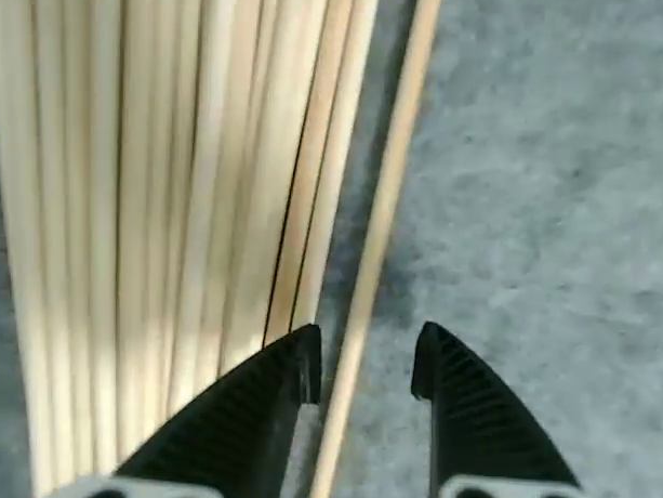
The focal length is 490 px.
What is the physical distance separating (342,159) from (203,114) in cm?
3.6

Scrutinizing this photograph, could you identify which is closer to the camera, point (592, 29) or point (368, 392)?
point (592, 29)

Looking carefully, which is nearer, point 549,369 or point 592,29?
point 592,29

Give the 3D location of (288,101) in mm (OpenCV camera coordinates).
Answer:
(-11, -36, 119)

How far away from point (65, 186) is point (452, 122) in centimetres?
9.8

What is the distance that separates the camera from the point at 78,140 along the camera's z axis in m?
0.123

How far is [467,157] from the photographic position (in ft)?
0.400

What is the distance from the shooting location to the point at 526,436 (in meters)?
0.085

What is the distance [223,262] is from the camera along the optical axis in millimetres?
129

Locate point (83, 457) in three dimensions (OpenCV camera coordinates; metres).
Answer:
(-0.068, 0.058, 0.138)

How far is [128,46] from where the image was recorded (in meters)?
0.118

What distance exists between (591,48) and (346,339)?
0.095 metres

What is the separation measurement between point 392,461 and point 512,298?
0.059m

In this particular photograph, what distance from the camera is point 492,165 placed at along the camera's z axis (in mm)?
122

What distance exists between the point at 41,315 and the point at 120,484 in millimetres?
74

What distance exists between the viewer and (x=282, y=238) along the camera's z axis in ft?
0.418

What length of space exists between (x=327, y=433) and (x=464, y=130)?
9.0cm

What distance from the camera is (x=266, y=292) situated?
0.130 meters

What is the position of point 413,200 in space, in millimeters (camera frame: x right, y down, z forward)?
(21, -12, 125)

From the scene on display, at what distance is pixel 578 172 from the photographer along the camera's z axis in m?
0.122
